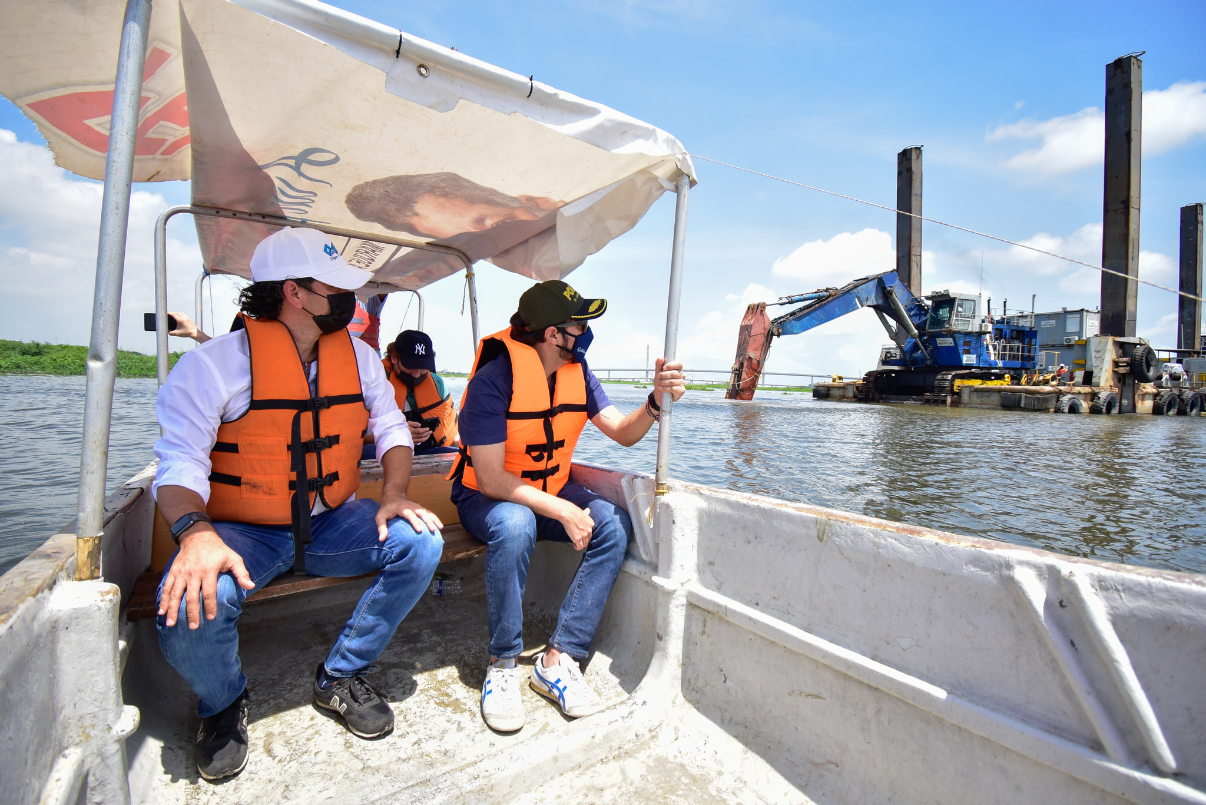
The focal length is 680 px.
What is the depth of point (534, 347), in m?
1.896
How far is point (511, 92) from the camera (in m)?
1.487
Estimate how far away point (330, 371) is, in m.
1.614
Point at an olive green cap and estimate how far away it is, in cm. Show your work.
Pixel: (556, 305)
Opposite edges: (520, 305), (606, 304)
Apparent span = √((606 − 520)² + (305 − 304)²) = 86 px
Real span ≈ 22.8 cm
Distance from the camera = focal length × real span ÷ apparent span = 680 × 22.8 ÷ 86 = 180.3 cm
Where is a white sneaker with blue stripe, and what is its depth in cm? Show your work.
Pixel: (503, 696)
Opposite edges: (502, 661), (503, 732)
Apparent span = √((503 − 502)² + (732 − 661)²) = 71 px
Real span ≈ 16.7 cm
Distance from the camera = focal length × real span ÷ apparent span = 680 × 16.7 ÷ 71 = 159.9 cm
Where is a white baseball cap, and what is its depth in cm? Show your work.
Pixel: (304, 259)
Opposite edges: (256, 250), (371, 273)
Apparent span = √((371 − 256)² + (273 − 250)²) = 117 px
Real span ≈ 26.9 cm
Distance from the camera = focal length × real span ÷ apparent span = 680 × 26.9 ÷ 117 = 156.3 cm
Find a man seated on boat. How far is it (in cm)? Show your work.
Pixel: (249, 502)
Opposite edges: (235, 772), (298, 232)
Apparent span = √((298 − 235)² + (772 − 232)²) = 544 px
Real span ≈ 121.6 cm
Distance from the camera = focal length × real span ÷ apparent span = 680 × 121.6 ÷ 544 = 152.0 cm
